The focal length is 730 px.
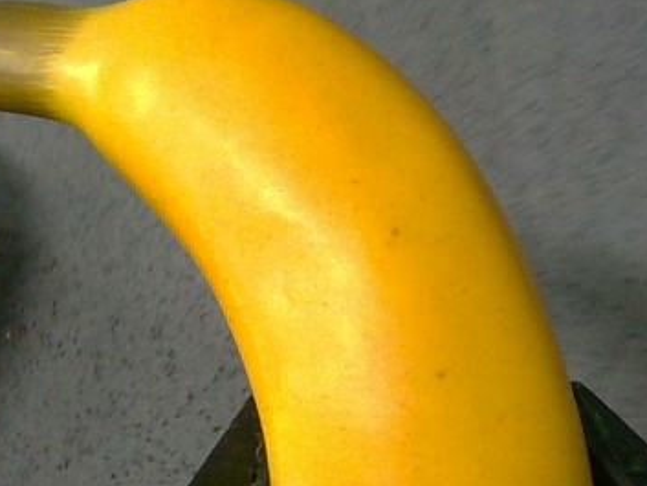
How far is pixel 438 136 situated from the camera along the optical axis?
0.08 meters

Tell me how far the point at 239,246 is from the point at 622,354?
169mm

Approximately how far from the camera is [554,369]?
0.248 ft

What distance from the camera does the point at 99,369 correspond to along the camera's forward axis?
28.3 cm

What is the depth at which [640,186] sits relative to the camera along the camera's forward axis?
0.795 ft

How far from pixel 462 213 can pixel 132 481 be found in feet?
0.69

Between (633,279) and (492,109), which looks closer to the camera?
(633,279)

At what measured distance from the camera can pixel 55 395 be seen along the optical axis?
28.5 cm

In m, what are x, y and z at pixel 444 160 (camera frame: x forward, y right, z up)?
(0.080, 0.013, 0.009)

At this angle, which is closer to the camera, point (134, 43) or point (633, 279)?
point (134, 43)

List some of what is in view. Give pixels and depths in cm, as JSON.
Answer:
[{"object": "banana", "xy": [369, 340], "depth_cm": 7.2}]

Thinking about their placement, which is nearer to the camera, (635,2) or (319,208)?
(319,208)

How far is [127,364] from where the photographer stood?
0.28m

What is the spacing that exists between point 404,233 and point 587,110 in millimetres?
216

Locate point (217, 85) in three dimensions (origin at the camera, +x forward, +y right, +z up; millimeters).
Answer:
(83, -12, 18)

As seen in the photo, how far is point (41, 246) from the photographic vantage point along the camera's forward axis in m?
0.34

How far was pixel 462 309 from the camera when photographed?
0.240 ft

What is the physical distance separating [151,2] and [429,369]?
59 millimetres
